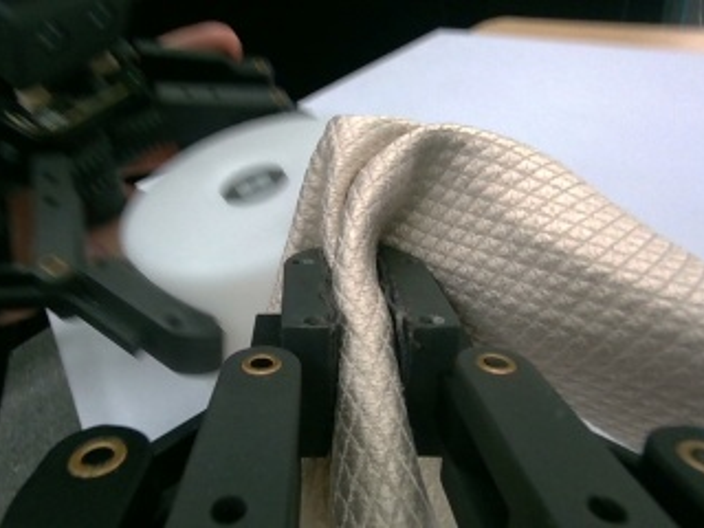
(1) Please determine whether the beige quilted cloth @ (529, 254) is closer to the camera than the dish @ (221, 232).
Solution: Yes
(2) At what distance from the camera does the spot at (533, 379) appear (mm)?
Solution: That's 67 mm.
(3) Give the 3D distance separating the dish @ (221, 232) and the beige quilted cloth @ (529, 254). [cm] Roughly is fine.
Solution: About 8 cm, straight-line.
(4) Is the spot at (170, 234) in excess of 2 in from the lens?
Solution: Yes
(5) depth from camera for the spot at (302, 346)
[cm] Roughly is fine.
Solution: About 7 cm.
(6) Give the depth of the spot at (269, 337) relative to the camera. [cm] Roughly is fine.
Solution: Roughly 8 cm from the viewpoint.
